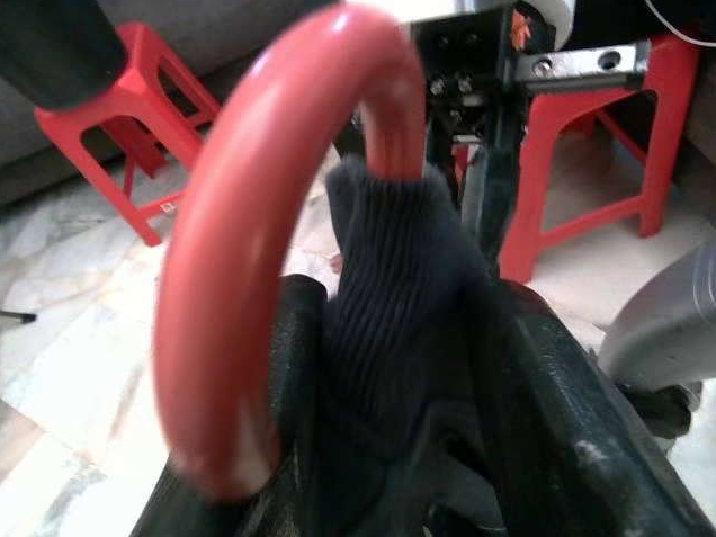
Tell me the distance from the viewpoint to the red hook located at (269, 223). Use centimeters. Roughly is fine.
Approximately 5 centimeters

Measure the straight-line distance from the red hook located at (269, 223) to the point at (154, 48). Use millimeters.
Approximately 1223 millimeters

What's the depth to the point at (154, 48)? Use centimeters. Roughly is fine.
Approximately 106 centimeters

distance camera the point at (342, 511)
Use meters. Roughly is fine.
Approximately 0.08 meters

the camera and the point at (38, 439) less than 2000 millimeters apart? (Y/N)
Y

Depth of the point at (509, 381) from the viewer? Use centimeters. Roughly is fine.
Approximately 7 centimeters

